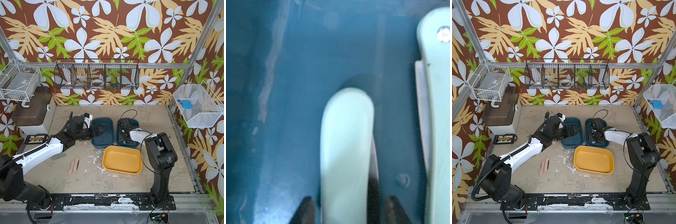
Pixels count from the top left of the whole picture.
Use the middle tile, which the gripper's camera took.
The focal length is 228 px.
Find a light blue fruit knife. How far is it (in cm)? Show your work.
Location: (346, 153)
Edge pixels: (321, 187), (378, 185)
Apparent span = √((378 - 321)² + (187 - 185)²) = 57 px
Real span ≈ 2.4 cm
Distance = focal length · real span / apparent span = 228 · 2.4 / 57 = 9.6 cm
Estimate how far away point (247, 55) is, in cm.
9.1
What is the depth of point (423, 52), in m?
0.098
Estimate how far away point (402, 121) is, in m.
0.103
